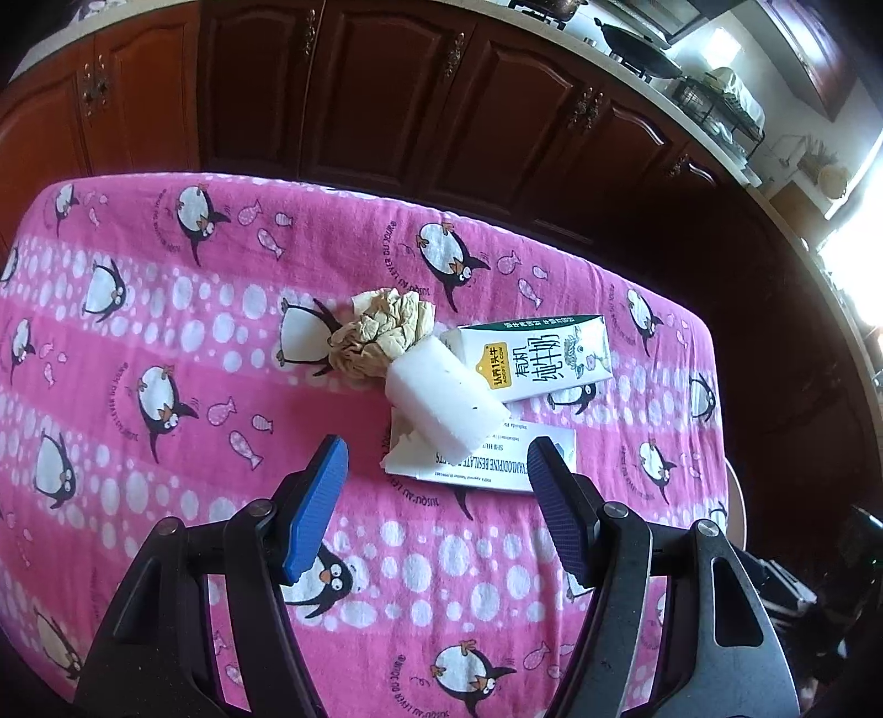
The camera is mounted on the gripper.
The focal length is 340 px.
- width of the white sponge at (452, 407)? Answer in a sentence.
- I'd estimate 3.9 cm.
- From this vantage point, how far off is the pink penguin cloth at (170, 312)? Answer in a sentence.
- The depth is 18.9 cm.
